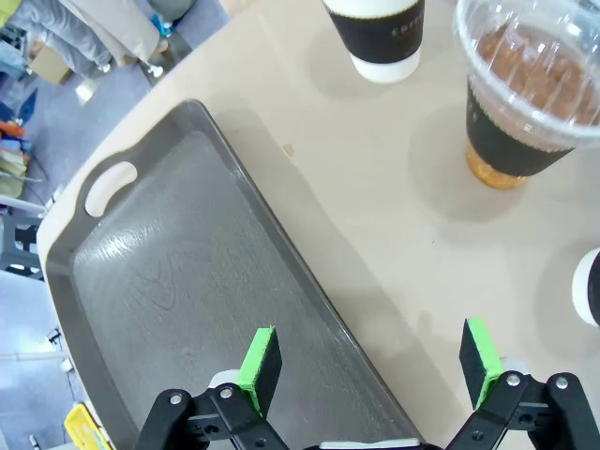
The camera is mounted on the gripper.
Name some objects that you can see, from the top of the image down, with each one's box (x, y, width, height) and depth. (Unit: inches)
1. white paper coffee cup: [324, 0, 101, 83], 8.0 in
2. cardboard box: [30, 44, 41, 40], 66.2 in
3. gray serving tray: [45, 101, 373, 349], 11.7 in
4. gray plastic stool: [0, 216, 43, 63], 58.1 in
5. yellow plastic object: [64, 404, 48, 46], 48.2 in

